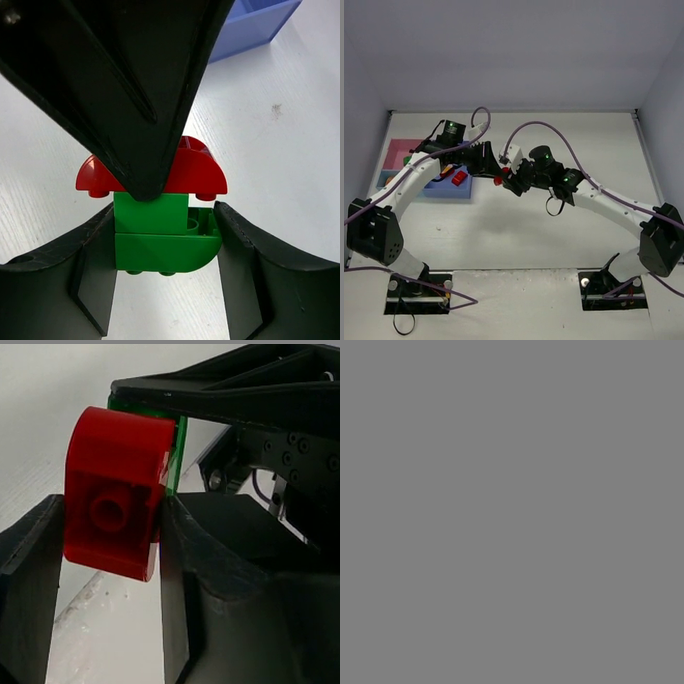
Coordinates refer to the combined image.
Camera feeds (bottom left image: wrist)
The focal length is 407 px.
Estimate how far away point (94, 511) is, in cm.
13.6
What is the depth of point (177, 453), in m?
0.155
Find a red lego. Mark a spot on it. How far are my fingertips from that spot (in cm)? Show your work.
Where the fingertips would meet: at (107, 505), depth: about 14.9 cm
Red lego: at (111, 489), depth: about 13.5 cm
Forward = object depth - fingertip depth = 13.5 - 14.9 = -1.4 cm
Right of the fingertips: about 0.2 cm
Down from the fingertips: about -0.7 cm
Distance = sqrt(forward^2 + right^2 + down^2) = sqrt((-1.4)^2 + 0.2^2 + (-0.7)^2) = 1.6 cm
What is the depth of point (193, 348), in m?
0.470
